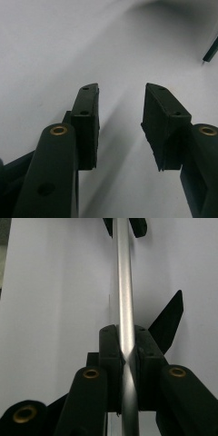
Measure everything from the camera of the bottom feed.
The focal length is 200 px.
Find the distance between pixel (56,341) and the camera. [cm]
About 25.3 cm from the camera.
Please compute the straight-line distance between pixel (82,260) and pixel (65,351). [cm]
Estimated: 13.0 cm.
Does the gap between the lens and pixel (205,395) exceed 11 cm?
No
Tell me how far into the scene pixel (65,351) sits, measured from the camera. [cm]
I'd say 24.9 cm.
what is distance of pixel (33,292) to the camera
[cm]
27.2 cm.
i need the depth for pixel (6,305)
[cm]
27.0 cm or so.
